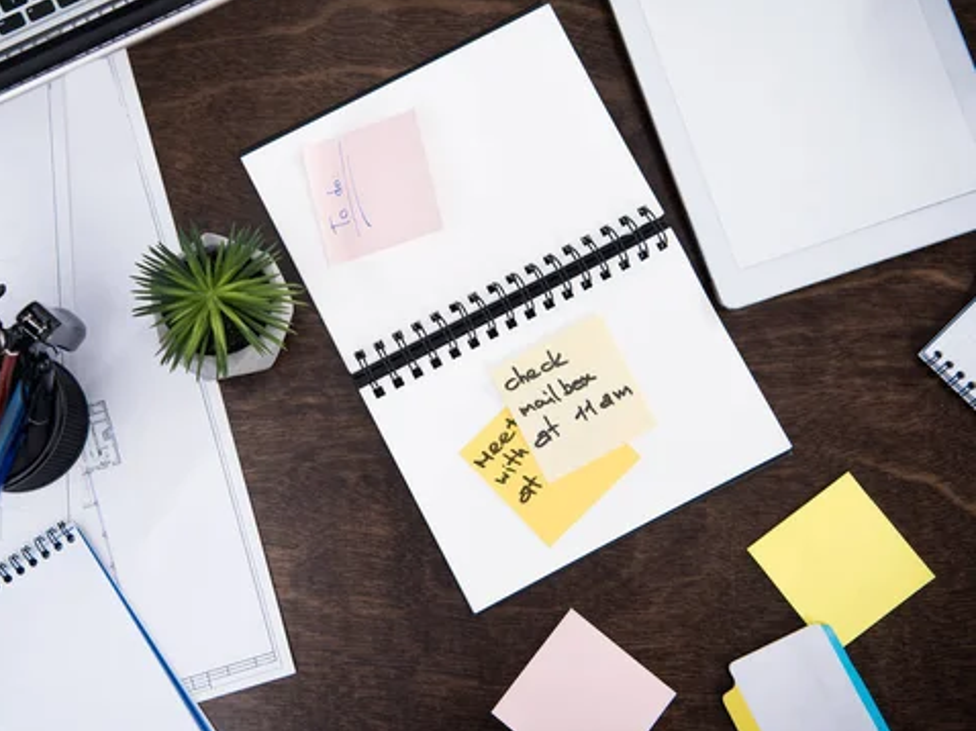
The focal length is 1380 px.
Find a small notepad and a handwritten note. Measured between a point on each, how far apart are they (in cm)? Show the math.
Small notepad: pixel (517, 297), depth ≈ 80.5 cm
Handwritten note: pixel (531, 480), depth ≈ 80.3 cm
Offset in the image plane ≈ 10.7 cm
Depth offset = 80.5 − 80.3 = 0.2 cm
Straight-line distance = √(offset in the image plane² + depth offset²) = √(10.7² + 0.2²) = 10.7 cm
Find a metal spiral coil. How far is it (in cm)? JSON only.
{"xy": [511, 299], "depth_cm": 80.4}
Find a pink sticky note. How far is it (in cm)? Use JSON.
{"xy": [372, 188], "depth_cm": 80.9}
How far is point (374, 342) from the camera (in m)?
0.81
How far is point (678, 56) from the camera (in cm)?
80.1
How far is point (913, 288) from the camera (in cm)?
80.6
